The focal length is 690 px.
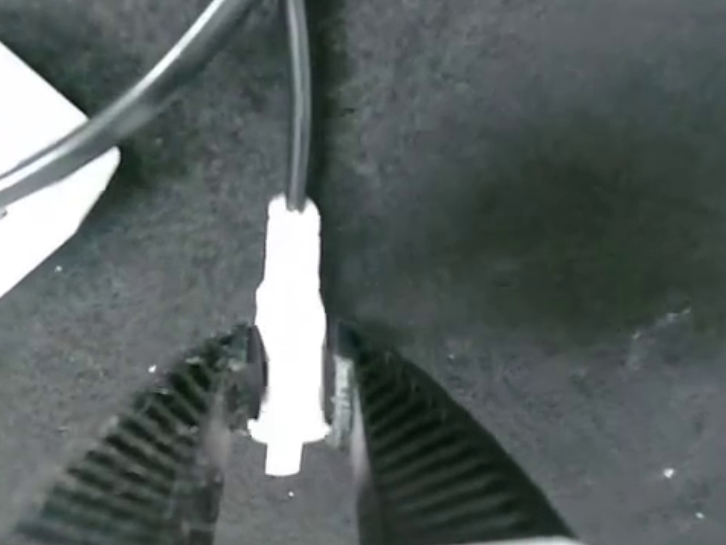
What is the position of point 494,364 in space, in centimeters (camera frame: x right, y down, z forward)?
(2.4, 1.7, 13.0)

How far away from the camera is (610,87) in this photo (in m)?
0.095

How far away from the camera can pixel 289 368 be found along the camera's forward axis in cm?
11.9

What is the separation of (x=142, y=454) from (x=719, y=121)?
3.57 inches

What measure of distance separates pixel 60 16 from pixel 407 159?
53mm

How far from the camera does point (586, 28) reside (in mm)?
91

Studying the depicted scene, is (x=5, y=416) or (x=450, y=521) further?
(x=5, y=416)

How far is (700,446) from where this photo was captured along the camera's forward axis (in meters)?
0.141

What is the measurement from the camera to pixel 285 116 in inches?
3.93

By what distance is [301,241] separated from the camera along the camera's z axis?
0.353ft

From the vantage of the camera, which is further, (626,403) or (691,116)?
(626,403)

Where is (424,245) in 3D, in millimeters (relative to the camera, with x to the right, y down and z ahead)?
(10, -4, 114)

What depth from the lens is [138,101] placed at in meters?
0.087

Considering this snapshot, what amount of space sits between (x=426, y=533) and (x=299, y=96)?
0.191 ft

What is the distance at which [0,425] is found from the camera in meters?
0.150

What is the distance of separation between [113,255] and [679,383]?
104 mm
